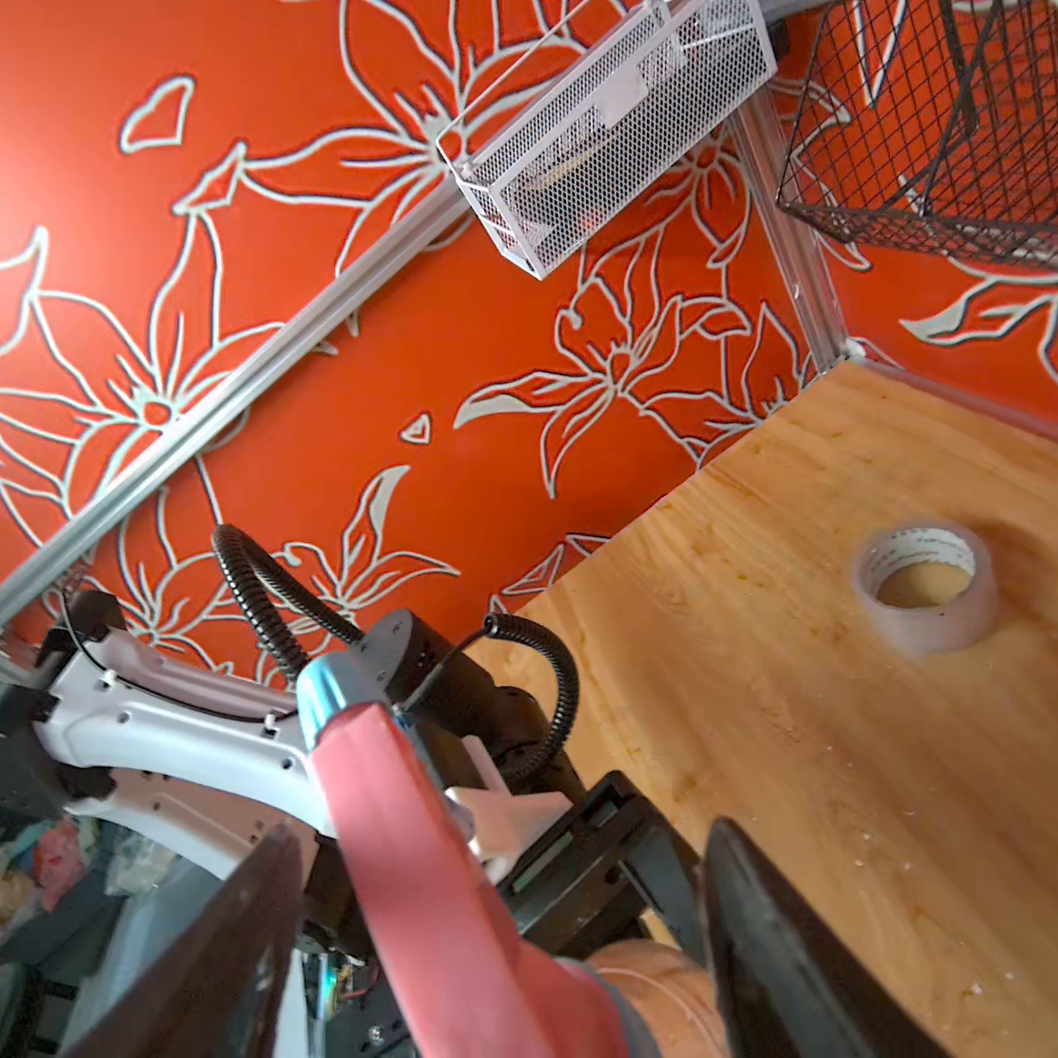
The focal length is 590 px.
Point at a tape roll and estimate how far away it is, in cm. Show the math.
Location: (925, 629)
Edges: (912, 524), (938, 651)
Span in pixels = √((938 − 912)² + (651 − 524)²) = 130 px
Actual span ≈ 10.0 cm
Depth = focal length × actual span / span in pixels = 590 × 10.0 / 130 = 45.4 cm
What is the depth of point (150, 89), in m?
0.53
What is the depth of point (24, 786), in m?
0.35
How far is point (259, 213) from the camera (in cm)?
58.7
